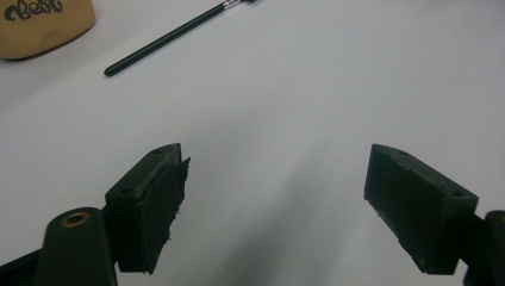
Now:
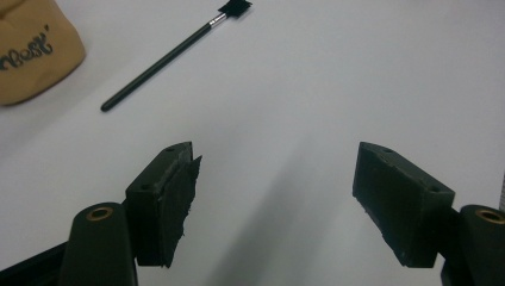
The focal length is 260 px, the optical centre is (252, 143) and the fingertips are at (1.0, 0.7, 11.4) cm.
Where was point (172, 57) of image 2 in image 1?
[183, 31]
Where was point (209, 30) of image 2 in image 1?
[222, 11]
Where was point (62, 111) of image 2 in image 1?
[65, 72]
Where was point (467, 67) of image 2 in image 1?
[481, 73]
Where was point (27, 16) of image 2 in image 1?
out of view
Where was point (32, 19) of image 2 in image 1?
out of view
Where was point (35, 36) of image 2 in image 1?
out of view
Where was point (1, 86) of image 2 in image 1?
[5, 38]
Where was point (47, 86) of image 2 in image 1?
[52, 46]
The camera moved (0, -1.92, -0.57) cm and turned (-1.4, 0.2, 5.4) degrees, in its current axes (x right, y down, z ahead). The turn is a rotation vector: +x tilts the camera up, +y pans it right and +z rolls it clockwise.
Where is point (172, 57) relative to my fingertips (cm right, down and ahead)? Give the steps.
Same point in image 1: (183, 31)
Lens distortion: small
Without the rotation = (183, 31) rotated by (1.4, -0.2, -5.4) degrees = (171, 30)
Shift in y = 30 − 57 = -27 px
Pixels from centre = 30 − 143 = -113 px
Depth = (focal length × move down − pixels from centre × move ahead) ÷ shift = (260 × (-1.92) − (-113) × (-0.57)) ÷ (-27) = (-499.2 − 64.41) ÷ (-27) = -563.61 ÷ (-27) = 20.9 cm
Right of the camera = (x − centre x) × depth ÷ focal length = (172 − 252) × 20.9 ÷ 260 = -6.4 cm
Down from the camera = (y − centre y) × depth ÷ focal length = (57 − 143) × 20.9 ÷ 260 = -6.9 cm
From the fingertips = (right, down, depth) − fingertips = (-6.4, -6.9, 20.9) − (1.0, 0.7, 11.4) = (-7.4, -7.6, 9.5) cm
Between the fingers? no
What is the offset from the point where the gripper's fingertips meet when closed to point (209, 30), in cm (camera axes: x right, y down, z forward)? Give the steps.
Same point in image 1: (222, 11)
Lens distortion: small
Without the rotation = (222, 11) rotated by (1.4, -0.2, -5.4) degrees = (208, 6)
Shift in y = 6 − 30 = -24 px
Pixels from centre = 6 − 143 = -137 px
Depth = (focal length × move down − pixels from centre × move ahead) ÷ shift = (260 × (-1.92) − (-137) × (-0.57)) ÷ (-24) = (-499.2 − 78.09) ÷ (-24) = -577.29 ÷ (-24) = 24.1 cm
Right of the camera = (x − centre x) × depth ÷ focal length = (209 − 252) × 24.1 ÷ 260 = -4.0 cm
Down from the camera = (y − centre y) × depth ÷ focal length = (30 − 143) × 24.1 ÷ 260 = -10.5 cm
From the fingertips = (right, down, depth) − fingertips = (-4.0, -10.5, 24.1) − (1.0, 0.7, 11.4) = (-5.0, -11.2, 12.7) cm
Between the fingers? no
